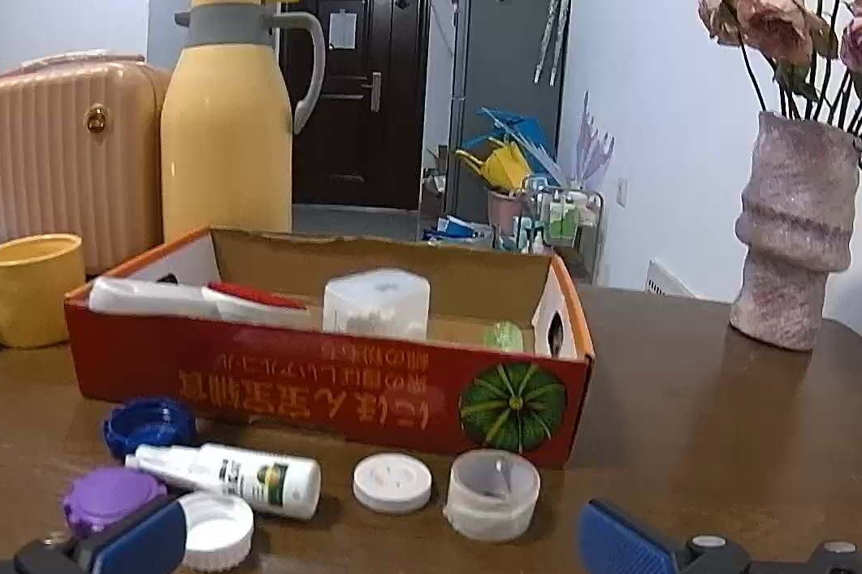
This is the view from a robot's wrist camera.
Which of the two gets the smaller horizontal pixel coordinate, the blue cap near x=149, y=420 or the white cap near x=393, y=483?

The blue cap.

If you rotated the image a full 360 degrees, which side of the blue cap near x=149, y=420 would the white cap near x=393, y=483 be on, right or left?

Right.

